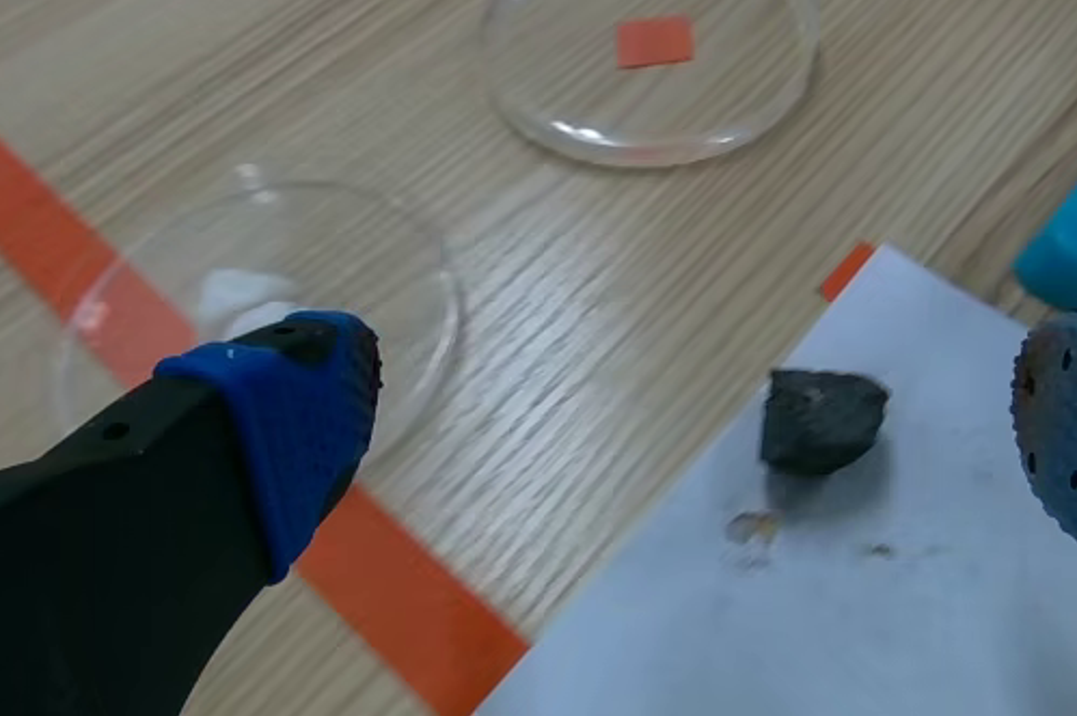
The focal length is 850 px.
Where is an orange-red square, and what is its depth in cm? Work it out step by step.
Position in the image: (659, 39)
Opposite edges: (618, 45), (691, 38)
Size in the image = sqrt((691 - 618)^2 + (45 - 38)^2) = 73 px
Real size ≈ 2.0 cm
Depth = focal length * real size / size in the image = 850 * 2.0 / 73 = 23.3 cm
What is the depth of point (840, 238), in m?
0.197
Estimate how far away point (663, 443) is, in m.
0.171
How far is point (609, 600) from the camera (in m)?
0.154
